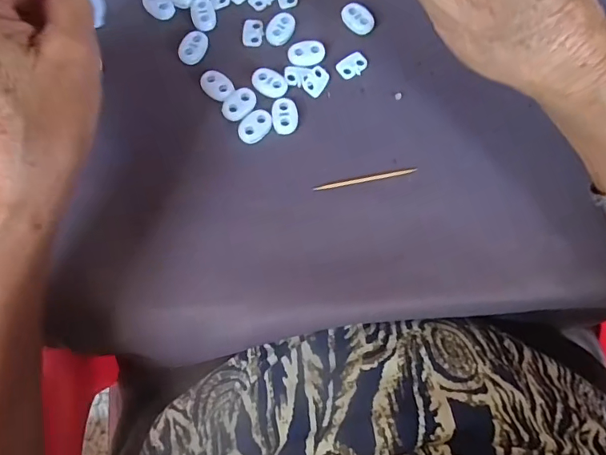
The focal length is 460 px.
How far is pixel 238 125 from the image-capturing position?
0.878 feet

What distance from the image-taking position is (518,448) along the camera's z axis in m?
0.216

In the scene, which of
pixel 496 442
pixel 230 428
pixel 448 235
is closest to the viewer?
pixel 496 442

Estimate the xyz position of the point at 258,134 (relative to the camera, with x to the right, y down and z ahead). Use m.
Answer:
(-0.027, -0.055, 0.269)

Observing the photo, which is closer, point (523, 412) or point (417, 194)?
point (523, 412)

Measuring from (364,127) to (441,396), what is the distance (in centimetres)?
15.3

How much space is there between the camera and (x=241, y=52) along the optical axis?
282 millimetres

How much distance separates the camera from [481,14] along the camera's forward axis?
20.5cm

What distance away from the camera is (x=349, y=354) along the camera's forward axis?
248 mm

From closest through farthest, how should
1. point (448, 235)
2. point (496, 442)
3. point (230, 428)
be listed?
1. point (496, 442)
2. point (230, 428)
3. point (448, 235)

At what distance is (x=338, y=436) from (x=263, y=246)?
100mm

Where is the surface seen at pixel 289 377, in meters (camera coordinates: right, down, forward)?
(-0.008, 0.081, 0.246)

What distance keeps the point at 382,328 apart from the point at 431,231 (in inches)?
2.39

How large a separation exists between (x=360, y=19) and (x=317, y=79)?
0.049 meters

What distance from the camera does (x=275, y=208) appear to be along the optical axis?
0.253 meters

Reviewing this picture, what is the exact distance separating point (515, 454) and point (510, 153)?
0.158 metres

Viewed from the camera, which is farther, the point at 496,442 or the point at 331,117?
the point at 331,117

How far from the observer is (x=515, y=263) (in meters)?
0.266

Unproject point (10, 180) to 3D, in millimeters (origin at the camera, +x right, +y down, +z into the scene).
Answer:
(-113, -18, 169)

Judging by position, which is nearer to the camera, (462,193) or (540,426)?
(540,426)

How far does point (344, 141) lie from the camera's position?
0.902ft

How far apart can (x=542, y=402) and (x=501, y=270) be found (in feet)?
0.227

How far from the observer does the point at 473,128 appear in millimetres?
277
